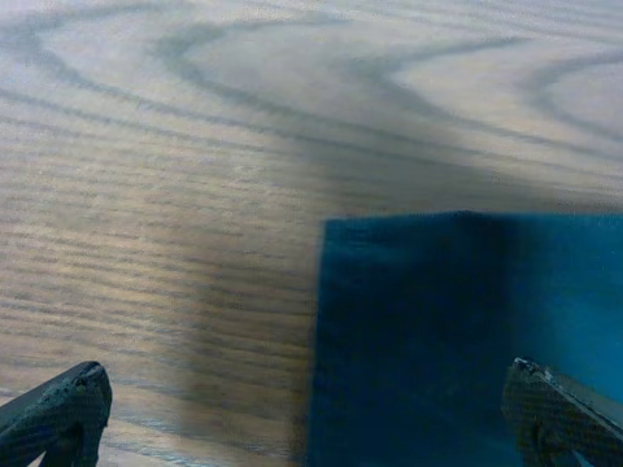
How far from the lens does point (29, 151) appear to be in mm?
203

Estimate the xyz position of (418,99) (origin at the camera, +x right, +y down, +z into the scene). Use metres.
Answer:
(0.057, -0.072, 0.226)

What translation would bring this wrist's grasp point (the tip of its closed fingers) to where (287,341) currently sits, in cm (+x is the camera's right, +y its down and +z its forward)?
(-0.8, 1.1, 7.9)

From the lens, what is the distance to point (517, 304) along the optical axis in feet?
0.61

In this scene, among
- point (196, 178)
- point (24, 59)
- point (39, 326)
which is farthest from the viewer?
point (24, 59)

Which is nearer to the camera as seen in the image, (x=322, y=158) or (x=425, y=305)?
(x=425, y=305)

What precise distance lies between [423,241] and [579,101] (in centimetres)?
12.8

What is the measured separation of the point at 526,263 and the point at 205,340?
5.74 inches

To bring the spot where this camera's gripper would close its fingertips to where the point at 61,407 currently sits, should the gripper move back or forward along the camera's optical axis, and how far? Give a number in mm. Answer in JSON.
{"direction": "back", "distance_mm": 19}

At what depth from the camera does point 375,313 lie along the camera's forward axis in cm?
18.0

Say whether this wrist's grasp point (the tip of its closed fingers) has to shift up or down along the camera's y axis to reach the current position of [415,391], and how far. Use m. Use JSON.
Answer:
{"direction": "down", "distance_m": 0.029}

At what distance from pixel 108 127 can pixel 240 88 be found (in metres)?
0.07

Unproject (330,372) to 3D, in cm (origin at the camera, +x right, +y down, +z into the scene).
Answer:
(0.8, 5.6, 17.0)

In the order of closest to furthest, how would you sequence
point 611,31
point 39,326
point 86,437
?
point 86,437 < point 39,326 < point 611,31

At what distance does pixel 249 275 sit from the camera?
18.4cm

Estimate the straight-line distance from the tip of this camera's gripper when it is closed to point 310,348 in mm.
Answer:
79

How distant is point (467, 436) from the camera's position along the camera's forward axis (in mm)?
163

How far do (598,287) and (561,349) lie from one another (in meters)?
0.04

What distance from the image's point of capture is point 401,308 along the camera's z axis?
0.595ft

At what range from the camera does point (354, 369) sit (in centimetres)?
17.1

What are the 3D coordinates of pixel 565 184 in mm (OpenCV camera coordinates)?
(127, -24, 210)

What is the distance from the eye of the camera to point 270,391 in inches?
6.54

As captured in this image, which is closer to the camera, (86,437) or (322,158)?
(86,437)

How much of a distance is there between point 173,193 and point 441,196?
12.8 centimetres

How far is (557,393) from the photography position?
7.8 centimetres

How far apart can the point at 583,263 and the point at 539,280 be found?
2.4 centimetres

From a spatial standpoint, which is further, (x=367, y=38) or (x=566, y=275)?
(x=367, y=38)
